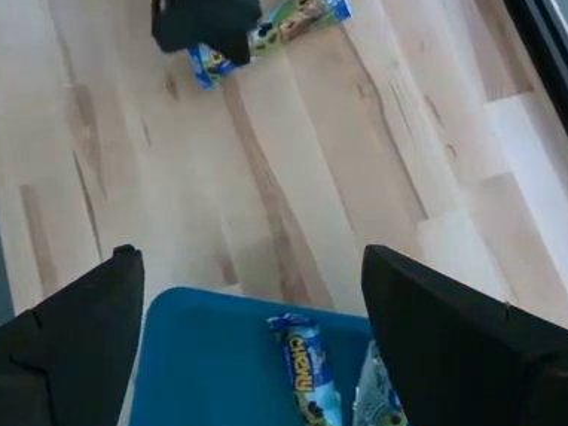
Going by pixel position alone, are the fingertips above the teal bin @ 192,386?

yes

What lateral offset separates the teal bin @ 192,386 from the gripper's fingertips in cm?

3 centimetres left

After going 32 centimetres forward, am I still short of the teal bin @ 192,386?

no

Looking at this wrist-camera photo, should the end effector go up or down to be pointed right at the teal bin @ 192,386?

down

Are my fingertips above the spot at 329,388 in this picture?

yes

